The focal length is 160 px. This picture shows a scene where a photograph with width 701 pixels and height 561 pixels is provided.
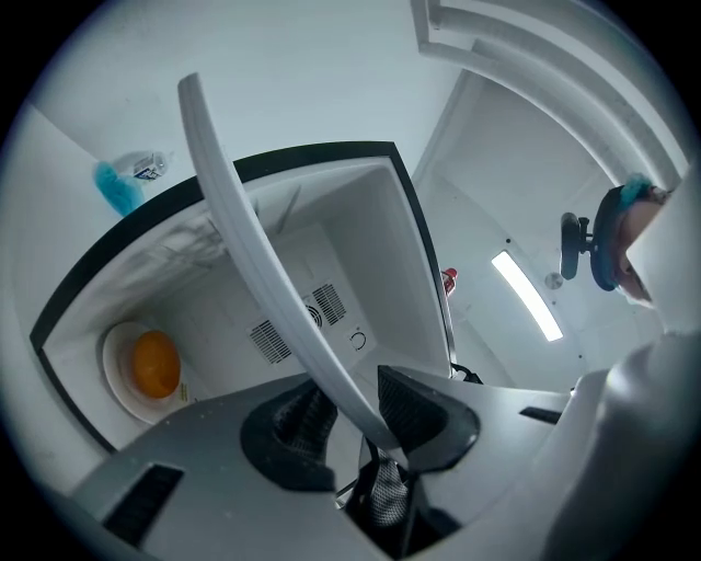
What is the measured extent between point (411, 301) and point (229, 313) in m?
0.31

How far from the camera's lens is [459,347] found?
7.816 feet

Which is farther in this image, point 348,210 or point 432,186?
point 432,186

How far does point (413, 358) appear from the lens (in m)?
0.33

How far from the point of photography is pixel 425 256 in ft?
0.65

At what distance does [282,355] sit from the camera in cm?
30.3

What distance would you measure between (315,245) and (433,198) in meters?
2.35

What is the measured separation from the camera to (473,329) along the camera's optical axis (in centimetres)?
247.7

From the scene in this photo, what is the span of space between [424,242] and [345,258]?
17.8cm

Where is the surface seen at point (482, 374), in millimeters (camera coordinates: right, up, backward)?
(2239, -1571, -2203)

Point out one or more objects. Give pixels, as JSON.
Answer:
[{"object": "orange", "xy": [154, 363]}]

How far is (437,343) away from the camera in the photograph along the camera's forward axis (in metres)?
0.25

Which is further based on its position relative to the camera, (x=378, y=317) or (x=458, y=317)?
(x=458, y=317)

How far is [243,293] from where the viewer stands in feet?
0.86

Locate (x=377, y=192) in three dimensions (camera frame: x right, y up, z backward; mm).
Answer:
(30, 114, -190)

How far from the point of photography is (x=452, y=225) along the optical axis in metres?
2.00

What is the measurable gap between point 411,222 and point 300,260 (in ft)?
0.72
